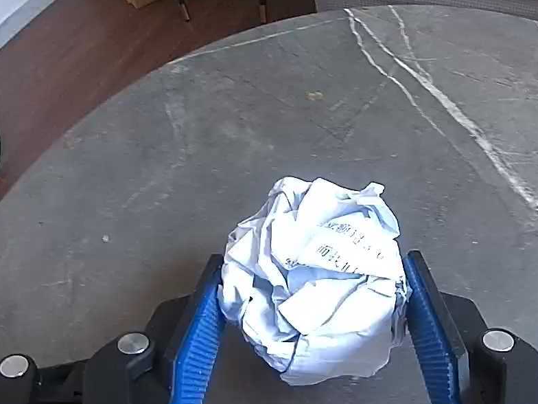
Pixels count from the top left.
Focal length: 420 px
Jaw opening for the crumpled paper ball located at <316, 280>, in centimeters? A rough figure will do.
Around 5 cm.

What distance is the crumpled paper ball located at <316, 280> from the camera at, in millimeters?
Around 98 mm.

